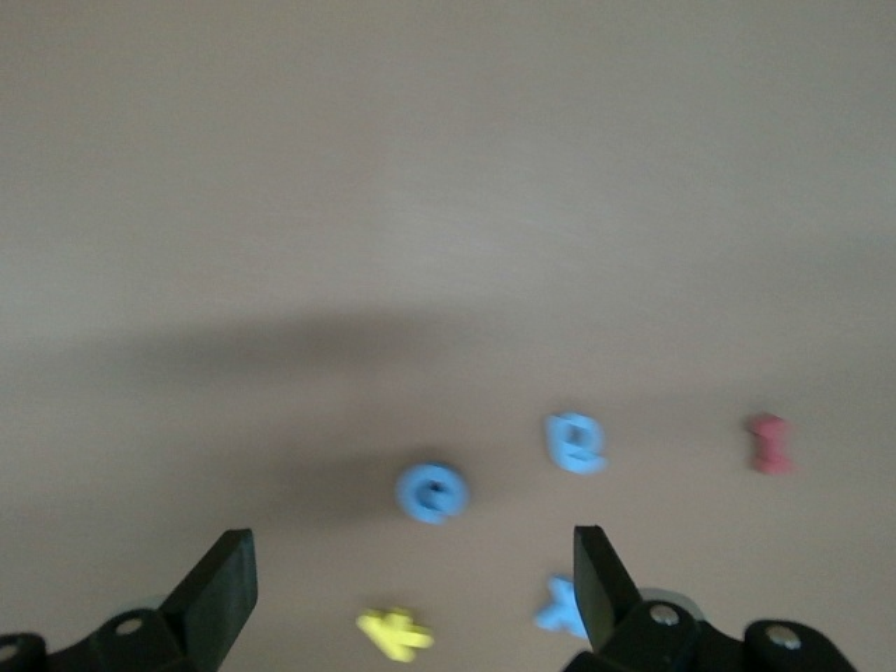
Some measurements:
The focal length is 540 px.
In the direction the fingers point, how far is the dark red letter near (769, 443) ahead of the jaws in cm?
approximately 14.2 centimeters

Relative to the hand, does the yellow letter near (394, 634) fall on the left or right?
left

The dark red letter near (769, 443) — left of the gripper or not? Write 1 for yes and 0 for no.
0

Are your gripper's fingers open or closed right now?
Open, spread wide apart

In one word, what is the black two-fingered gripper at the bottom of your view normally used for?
Grasping

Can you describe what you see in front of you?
Several small, brightly coloured letter-shaped pieces are scattered on a plain, pale surface: three blue, one yellow and one red. My two black gripper fingers reach in from the bottom of the view, and soft shadows fall across the surface.

